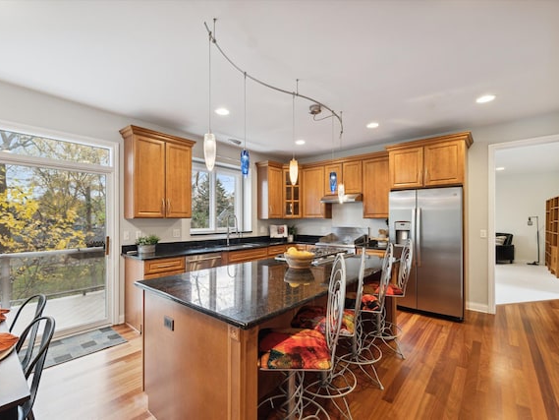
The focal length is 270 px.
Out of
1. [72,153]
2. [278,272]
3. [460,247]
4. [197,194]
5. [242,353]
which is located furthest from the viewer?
[197,194]

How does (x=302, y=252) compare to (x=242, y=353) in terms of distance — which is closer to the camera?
(x=242, y=353)

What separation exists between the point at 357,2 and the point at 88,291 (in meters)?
3.99

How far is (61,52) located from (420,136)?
182 inches

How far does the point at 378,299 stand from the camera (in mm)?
2371

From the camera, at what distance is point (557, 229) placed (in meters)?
6.58

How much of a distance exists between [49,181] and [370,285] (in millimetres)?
3697

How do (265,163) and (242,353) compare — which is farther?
(265,163)

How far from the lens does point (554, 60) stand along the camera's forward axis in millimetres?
2368

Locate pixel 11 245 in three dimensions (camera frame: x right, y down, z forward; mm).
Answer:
(-2801, 368, 2738)

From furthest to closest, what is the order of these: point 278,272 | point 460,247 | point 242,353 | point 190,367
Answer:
point 460,247 → point 278,272 → point 190,367 → point 242,353

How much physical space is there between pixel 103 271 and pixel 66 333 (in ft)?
2.47

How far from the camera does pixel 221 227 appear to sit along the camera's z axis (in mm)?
4865

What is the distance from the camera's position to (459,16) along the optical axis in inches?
72.4

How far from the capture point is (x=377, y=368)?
8.25 feet

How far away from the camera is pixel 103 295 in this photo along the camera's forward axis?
340 centimetres

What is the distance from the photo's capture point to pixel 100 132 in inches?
128

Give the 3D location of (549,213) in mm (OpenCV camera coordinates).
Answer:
(7052, 100, 7490)

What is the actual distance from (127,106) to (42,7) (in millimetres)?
1545

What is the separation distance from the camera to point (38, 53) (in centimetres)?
212

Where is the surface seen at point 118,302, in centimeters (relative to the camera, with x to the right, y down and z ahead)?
(-206, 118, 341)

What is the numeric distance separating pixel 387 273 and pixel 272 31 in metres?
2.11

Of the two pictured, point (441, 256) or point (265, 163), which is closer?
point (441, 256)
